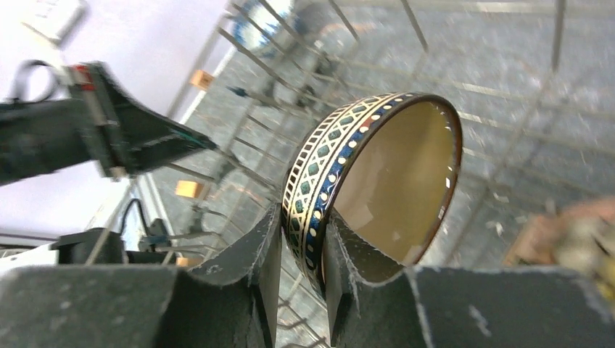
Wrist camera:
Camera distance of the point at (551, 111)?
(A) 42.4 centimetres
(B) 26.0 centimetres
(B) 26.0 centimetres
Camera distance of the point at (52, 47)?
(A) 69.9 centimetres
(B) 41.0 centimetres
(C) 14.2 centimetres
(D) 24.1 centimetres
(D) 24.1 centimetres
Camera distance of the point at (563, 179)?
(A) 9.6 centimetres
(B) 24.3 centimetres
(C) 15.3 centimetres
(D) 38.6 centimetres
(B) 24.3 centimetres
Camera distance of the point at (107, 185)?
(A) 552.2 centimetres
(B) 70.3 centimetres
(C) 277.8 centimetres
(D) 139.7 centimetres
(B) 70.3 centimetres
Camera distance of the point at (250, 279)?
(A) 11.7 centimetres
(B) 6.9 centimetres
(B) 6.9 centimetres
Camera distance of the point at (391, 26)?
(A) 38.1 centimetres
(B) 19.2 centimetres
(A) 38.1 centimetres
